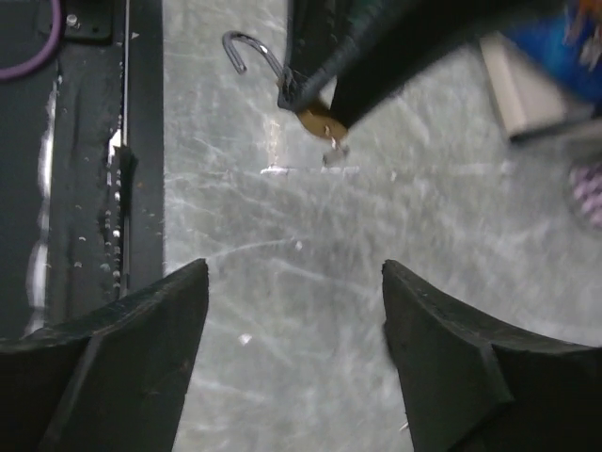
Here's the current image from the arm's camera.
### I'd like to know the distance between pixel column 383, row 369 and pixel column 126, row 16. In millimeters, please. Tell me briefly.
481 mm or so.

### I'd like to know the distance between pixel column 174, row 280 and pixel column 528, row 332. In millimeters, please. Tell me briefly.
100 mm or so.

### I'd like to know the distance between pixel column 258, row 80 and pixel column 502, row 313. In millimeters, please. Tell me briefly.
388 mm or so.

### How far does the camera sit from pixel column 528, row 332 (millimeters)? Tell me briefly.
Its depth is about 81 mm.

